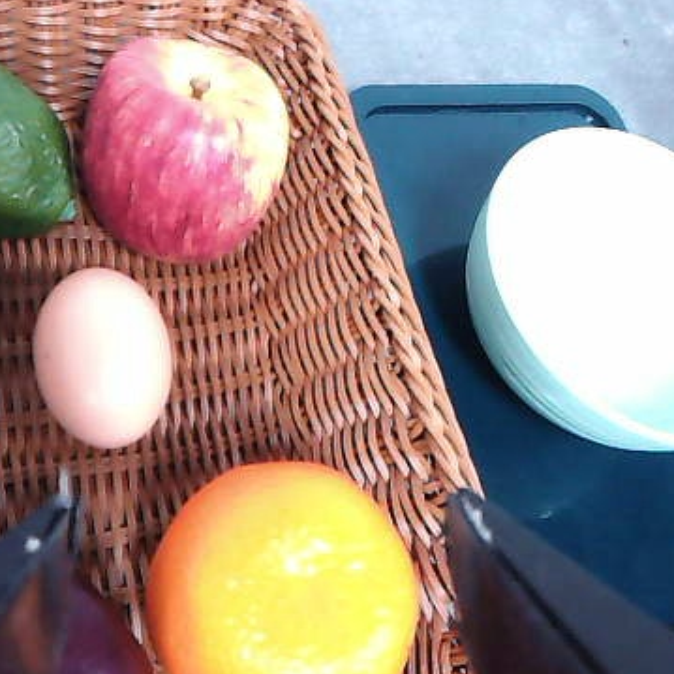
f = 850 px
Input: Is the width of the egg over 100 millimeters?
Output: No
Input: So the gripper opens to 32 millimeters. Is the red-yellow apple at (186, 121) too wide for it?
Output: Yes
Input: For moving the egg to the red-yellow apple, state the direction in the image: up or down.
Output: up
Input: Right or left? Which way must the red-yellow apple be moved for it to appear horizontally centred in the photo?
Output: right
